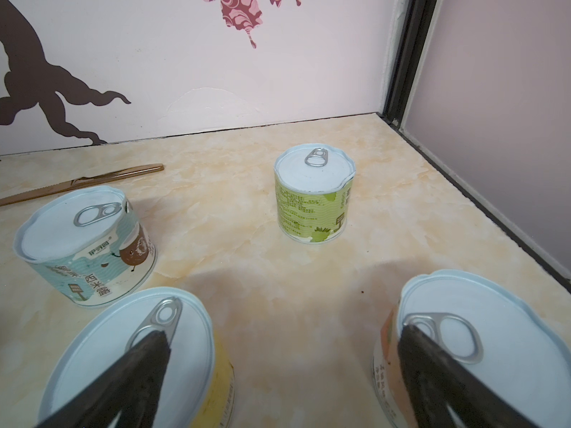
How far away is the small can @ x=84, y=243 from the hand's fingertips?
approx. 157 mm
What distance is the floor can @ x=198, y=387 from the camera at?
approx. 107 mm
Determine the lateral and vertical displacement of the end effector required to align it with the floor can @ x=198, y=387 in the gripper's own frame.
36 mm left and 29 mm down
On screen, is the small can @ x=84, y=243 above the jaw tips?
yes
